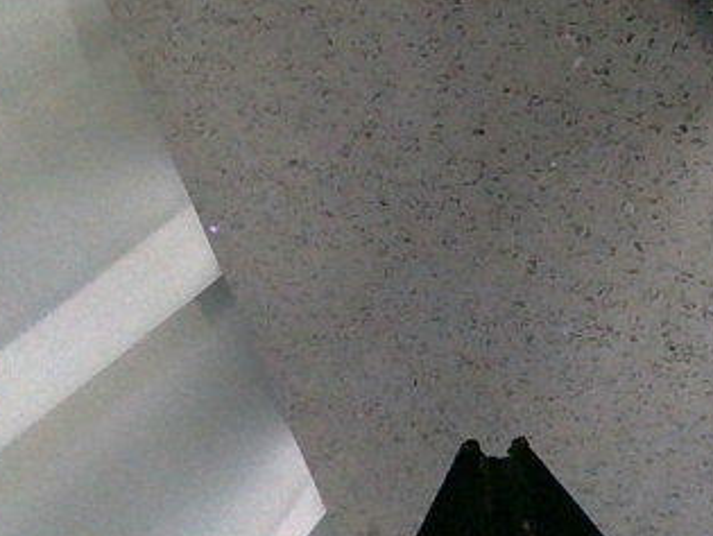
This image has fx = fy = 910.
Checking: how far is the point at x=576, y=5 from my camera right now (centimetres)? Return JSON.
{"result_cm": 24.9}
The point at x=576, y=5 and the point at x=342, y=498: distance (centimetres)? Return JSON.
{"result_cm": 27.6}
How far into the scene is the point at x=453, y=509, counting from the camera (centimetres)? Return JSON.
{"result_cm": 8.5}
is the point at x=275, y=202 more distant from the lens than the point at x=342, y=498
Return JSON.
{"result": false}
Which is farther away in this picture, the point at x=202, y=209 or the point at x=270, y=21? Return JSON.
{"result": "point at x=202, y=209"}
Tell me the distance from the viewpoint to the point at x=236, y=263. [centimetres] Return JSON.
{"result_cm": 39.1}
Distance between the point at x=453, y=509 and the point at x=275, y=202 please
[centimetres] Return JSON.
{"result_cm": 28.0}
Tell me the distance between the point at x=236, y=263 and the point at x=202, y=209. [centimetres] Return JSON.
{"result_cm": 2.7}
